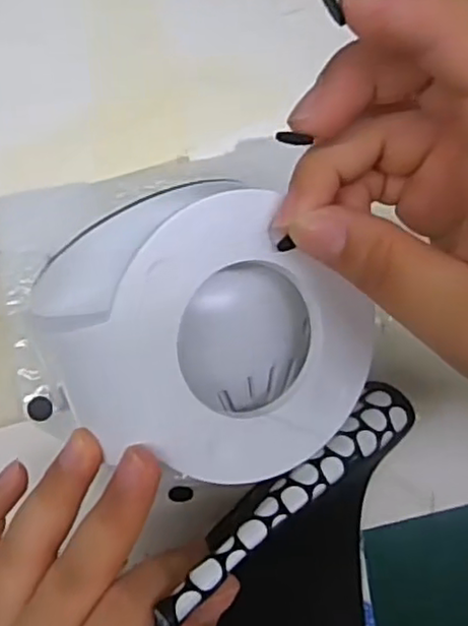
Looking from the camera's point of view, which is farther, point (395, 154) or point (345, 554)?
point (345, 554)

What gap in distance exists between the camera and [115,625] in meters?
0.18

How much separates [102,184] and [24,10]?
12.3cm

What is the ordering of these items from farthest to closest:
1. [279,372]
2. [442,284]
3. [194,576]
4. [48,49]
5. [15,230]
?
[48,49], [15,230], [279,372], [194,576], [442,284]

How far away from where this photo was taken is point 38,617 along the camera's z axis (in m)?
0.19

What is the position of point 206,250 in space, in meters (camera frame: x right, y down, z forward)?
(-0.008, -0.018, 0.191)

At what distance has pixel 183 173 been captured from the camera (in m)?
0.29

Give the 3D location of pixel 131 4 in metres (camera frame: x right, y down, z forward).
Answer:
(-0.052, -0.156, 0.343)

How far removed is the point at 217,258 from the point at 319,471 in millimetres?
83

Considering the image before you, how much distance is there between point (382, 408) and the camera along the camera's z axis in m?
0.25

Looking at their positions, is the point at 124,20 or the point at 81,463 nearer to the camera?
the point at 81,463

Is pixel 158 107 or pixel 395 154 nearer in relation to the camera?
pixel 395 154

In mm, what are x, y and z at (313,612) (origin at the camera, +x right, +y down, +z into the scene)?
(35, 133, 292)

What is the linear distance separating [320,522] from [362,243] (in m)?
0.16

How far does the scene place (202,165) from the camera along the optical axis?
28.9 cm

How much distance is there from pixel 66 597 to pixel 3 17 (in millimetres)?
284

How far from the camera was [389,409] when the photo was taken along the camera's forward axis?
0.25 metres

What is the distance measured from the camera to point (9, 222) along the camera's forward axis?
0.923 ft

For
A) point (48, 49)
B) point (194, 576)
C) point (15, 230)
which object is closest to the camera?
point (194, 576)

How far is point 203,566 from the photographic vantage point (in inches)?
7.62

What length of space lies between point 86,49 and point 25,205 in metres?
0.11

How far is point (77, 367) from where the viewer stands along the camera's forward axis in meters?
0.20

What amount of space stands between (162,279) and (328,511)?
0.16 metres
